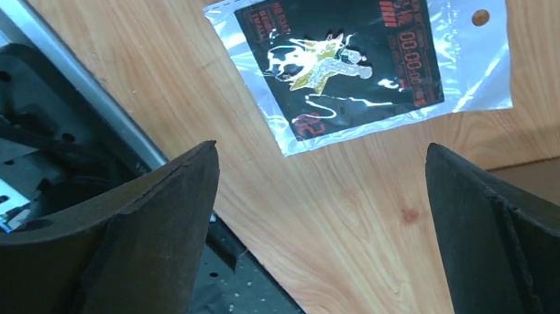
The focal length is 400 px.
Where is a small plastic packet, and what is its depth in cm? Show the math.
Pixel: (365, 42)
Edges: (252, 93), (505, 5)
Span in pixels = sqrt((505 - 252)**2 + (93 - 5)**2) = 268 px
Physical span ~ 12.4 cm
Depth = focal length * physical span / span in pixels = 400 * 12.4 / 268 = 18.5 cm
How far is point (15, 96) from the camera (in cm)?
18.9
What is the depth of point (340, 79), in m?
0.192
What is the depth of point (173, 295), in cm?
10.3
